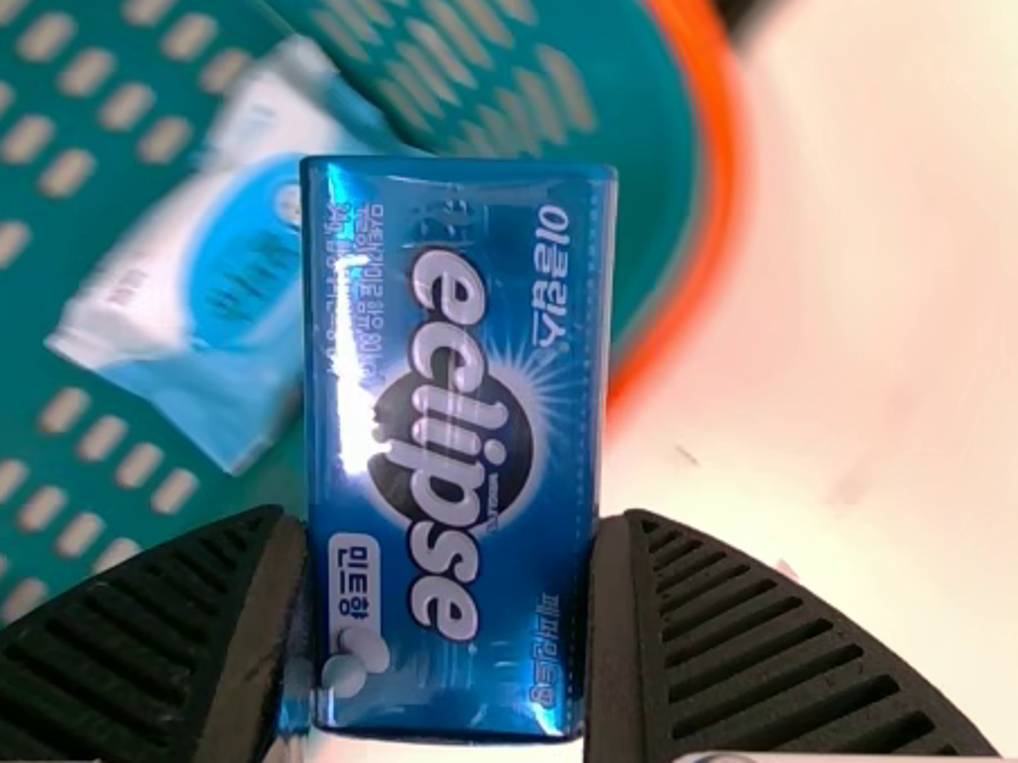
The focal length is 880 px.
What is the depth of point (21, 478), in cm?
35.4
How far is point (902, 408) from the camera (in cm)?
29.9
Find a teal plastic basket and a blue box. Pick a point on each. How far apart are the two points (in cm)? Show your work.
Teal plastic basket: at (3, 91), depth ≈ 33.1 cm
Blue box: at (458, 275), depth ≈ 10.9 cm
Difference in the image plane ≈ 22.0 cm
Depth difference = 33.1 - 10.9 = 22.2 cm
Straight-line distance = sqrt(difference in the image plane^2 + depth difference^2) = sqrt(22.0^2 + 22.2^2) = 31.3 cm
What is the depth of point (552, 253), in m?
0.108
